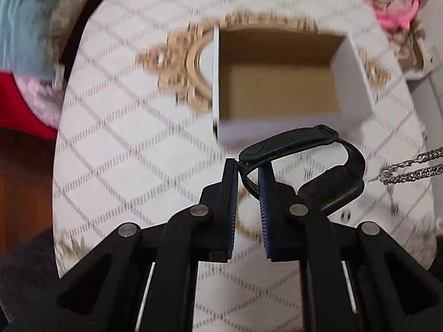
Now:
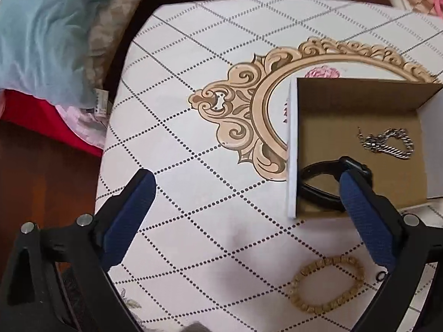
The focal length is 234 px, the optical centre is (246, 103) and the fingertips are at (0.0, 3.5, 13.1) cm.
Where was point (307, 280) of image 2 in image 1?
[244, 203]
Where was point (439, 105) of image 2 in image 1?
[344, 53]
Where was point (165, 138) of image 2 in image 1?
[115, 90]
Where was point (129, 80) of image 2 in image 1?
[85, 50]
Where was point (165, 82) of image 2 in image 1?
[115, 48]
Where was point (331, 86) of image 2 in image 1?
[244, 36]
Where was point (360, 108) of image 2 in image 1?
[278, 58]
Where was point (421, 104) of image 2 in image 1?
[331, 55]
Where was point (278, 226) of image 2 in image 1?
[211, 150]
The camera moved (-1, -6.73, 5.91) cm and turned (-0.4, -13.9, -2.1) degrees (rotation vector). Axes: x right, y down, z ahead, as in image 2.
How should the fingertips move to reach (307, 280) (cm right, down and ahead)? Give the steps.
Match in image 1: (244, 203)
Lens distortion: too large to triangulate
Depth ≈ 18.2 cm
Right of the camera ≈ 6.2 cm
Down from the camera ≈ 18.0 cm
Offset = (right, down, depth) - fingertips = (6.2, 18.0, 18.2) - (0.0, 3.5, 13.1) = (6.2, 14.5, 5.1) cm
Would the fingertips close on that exact spot? no
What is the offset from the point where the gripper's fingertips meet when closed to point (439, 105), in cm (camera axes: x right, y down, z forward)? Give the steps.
Match in image 1: (344, 53)
Lens distortion: too large to triangulate
Depth ≈ 19.1 cm
Right of the camera ≈ 21.2 cm
Down from the camera ≈ 0.2 cm
Offset = (right, down, depth) - fingertips = (21.2, 0.2, 19.1) - (0.0, 3.5, 13.1) = (21.2, -3.3, 6.0) cm
Would the fingertips close on that exact spot? no
